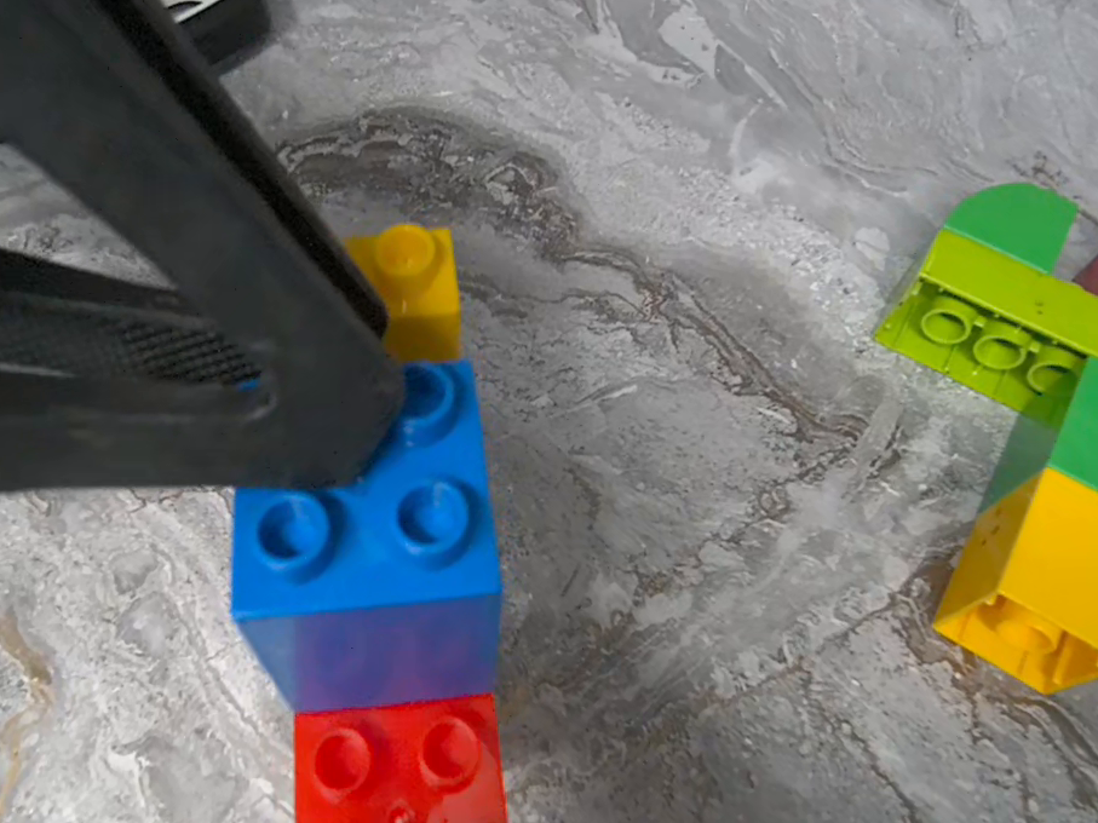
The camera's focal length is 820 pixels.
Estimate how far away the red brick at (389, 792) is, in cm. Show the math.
Actual span ≈ 3.0 cm
Edges: (295, 802), (503, 782)
Span in pixels = √((503 − 295)² + (802 − 782)²) = 209 px
Depth = focal length × actual span ÷ span in pixels = 820 × 3.0 ÷ 209 = 11.8 cm
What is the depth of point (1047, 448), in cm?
21.9
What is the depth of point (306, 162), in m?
0.302
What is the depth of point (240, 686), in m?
0.227
